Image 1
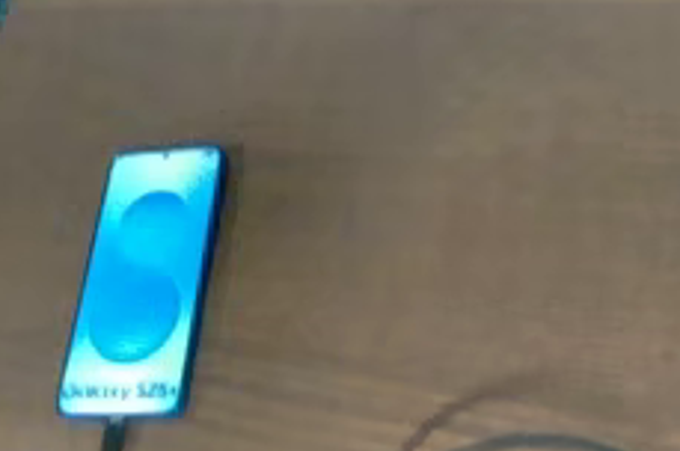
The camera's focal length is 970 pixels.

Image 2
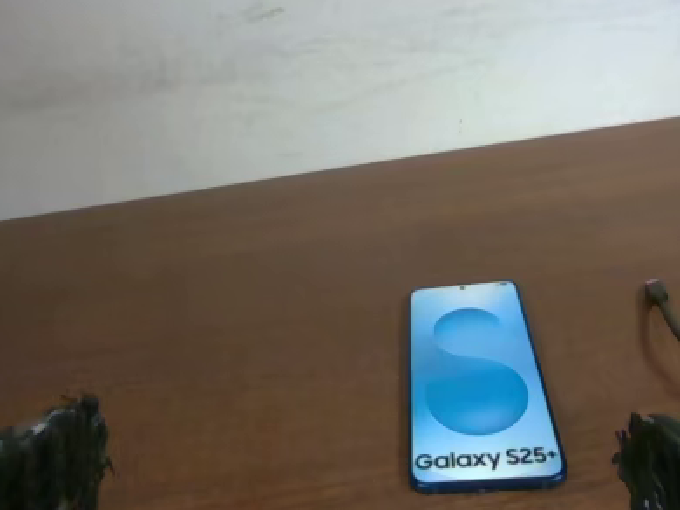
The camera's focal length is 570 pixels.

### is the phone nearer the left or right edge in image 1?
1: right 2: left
2

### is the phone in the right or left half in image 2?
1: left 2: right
2

